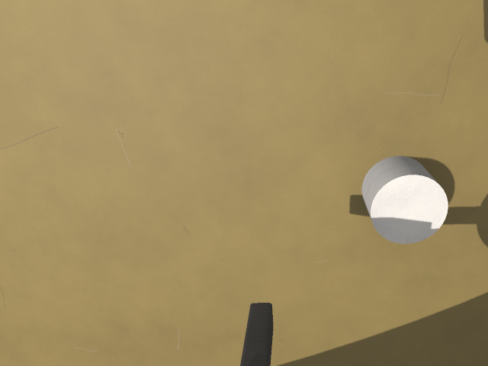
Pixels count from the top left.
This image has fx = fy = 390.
The forward distance from the fingertips along the approach axis to the point at (17,284) is 12cm.
The separation between the fingertips and the cylinder measures 9cm.
Centering the tool tip on the point at (420,183) calls for a sideways translation of 4cm right.
The up/down move of the end effector in its own frame that lines it up with the point at (420,183) is 2cm up.
Measured along the approach axis, the fingertips are short of the point at (420,183) by 8cm.
